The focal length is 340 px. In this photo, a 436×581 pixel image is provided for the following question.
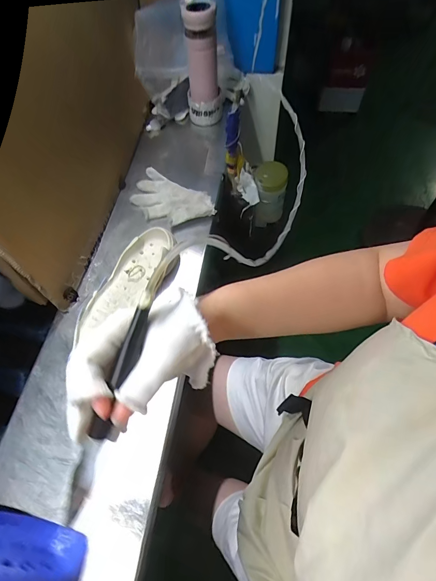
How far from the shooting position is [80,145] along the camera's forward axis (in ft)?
2.209

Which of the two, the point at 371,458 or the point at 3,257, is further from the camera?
the point at 3,257

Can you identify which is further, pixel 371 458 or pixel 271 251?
pixel 271 251

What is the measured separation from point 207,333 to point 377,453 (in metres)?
0.136

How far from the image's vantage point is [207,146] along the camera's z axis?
828 mm

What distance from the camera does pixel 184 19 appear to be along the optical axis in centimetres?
68.8

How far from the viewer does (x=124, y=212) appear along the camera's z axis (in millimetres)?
708

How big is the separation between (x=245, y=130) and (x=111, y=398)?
44.03 inches

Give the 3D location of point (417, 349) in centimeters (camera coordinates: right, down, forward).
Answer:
(12.7, 3.7, 21.5)

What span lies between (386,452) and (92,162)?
0.707 metres

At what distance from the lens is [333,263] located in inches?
13.47

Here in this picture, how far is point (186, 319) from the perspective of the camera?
25.8 cm

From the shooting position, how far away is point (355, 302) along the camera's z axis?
1.080ft

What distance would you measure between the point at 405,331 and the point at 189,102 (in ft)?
2.616

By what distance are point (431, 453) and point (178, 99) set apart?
886mm

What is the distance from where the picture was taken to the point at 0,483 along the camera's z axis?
45.7 cm

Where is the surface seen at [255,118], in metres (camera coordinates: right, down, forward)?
(0.119, -0.550, 1.087)

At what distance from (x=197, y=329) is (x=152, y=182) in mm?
549

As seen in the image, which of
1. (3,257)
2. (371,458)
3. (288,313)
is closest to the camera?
(371,458)

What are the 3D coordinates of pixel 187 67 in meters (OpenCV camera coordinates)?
(-0.075, -0.540, 0.821)

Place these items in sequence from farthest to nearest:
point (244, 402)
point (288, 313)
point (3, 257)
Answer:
point (244, 402), point (3, 257), point (288, 313)

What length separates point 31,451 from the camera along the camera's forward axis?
477 mm

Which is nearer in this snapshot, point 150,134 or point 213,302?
point 213,302
